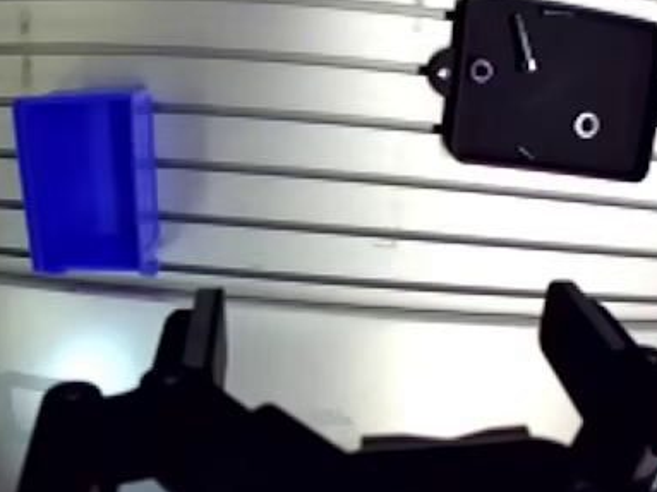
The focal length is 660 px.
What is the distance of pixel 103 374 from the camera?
0.63m

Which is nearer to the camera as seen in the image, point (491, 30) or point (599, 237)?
point (491, 30)

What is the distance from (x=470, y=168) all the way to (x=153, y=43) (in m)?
0.30

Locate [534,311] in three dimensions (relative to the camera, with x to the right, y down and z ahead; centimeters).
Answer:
(20.5, 6.5, 63.2)

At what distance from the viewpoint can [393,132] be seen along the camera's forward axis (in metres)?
0.57

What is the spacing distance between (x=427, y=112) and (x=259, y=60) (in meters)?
0.15

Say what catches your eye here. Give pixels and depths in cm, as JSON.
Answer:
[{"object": "blue bin", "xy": [86, 179], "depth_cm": 56.7}, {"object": "slotted table", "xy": [302, 119], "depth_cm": 56.2}, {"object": "black tray", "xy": [575, 57], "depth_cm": 54.0}]

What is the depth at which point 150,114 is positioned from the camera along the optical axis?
53.6cm

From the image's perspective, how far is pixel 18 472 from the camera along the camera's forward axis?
0.68m

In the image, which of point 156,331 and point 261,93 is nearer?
point 261,93

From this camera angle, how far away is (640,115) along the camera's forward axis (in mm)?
559

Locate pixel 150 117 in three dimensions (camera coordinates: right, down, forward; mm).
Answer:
(-150, -109, 536)

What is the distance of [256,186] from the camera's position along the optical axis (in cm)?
57.9

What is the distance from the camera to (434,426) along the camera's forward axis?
66.5cm

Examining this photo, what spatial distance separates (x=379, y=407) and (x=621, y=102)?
37.9cm

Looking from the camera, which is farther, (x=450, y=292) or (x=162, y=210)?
(x=450, y=292)

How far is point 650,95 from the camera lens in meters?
0.55

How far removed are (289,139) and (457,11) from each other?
18.4 centimetres
